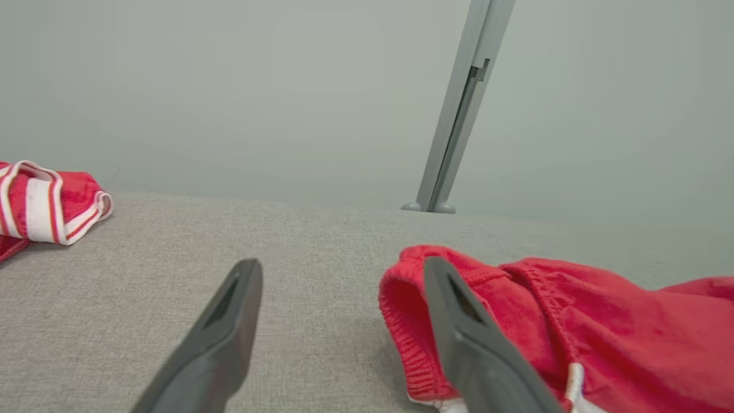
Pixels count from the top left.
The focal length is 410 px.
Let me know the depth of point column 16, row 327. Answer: 21.6 cm
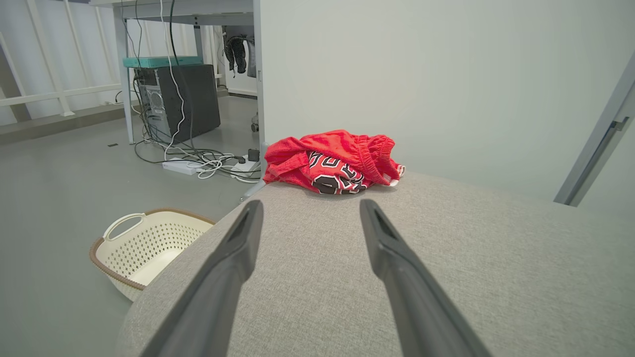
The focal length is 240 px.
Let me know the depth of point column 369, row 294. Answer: 23.7 cm
